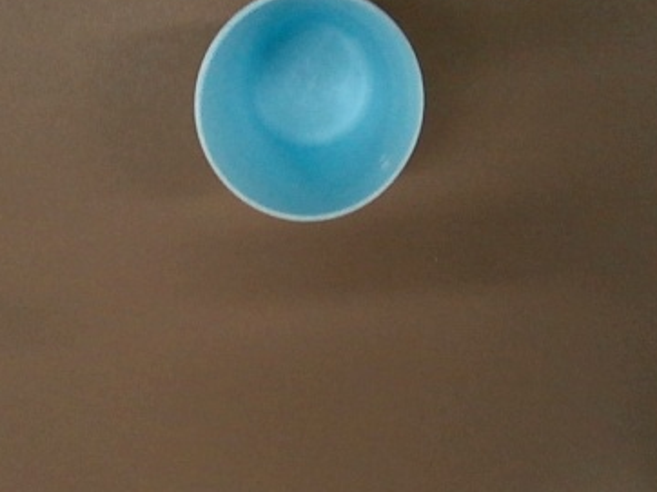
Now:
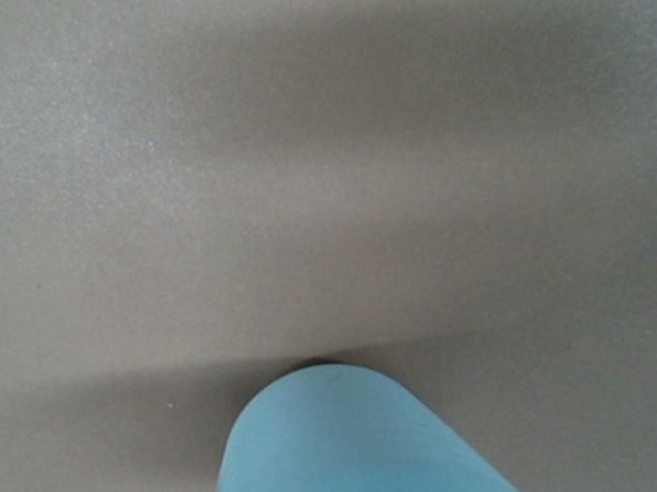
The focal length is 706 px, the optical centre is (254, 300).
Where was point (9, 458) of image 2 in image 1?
[90, 85]
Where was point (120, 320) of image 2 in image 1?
out of view
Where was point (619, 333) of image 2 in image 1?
out of view
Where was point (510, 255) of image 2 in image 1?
out of view
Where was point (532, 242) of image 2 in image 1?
out of view
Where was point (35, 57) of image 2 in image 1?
out of view
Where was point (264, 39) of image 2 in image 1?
out of view
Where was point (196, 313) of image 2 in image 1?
out of view
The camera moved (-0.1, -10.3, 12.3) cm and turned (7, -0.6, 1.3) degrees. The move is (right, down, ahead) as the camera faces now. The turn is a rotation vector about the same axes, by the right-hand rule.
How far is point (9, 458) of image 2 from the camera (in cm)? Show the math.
In image 1: (90, 85)
Lens distortion: small
Corrected for the turn = (90, 85) rotated by (-7, 0.6, -1.3) degrees = (99, 180)
Parallax in y = 180 - 458 = -278 px
Pixels from centre = 180 - 300 = -120 px
Depth = (focal length · move down - pixels from centre · move ahead) / parallax = (706 · (-10.3) - (-120) · 12.3) / (-278) = (-7271.8 - (-1476)) / (-278) = -5795.8 / (-278) = 20.8 cm
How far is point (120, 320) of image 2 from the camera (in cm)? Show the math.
In image 1: out of view, so can't triangulate
Estimated depth ≈ 19.2 cm
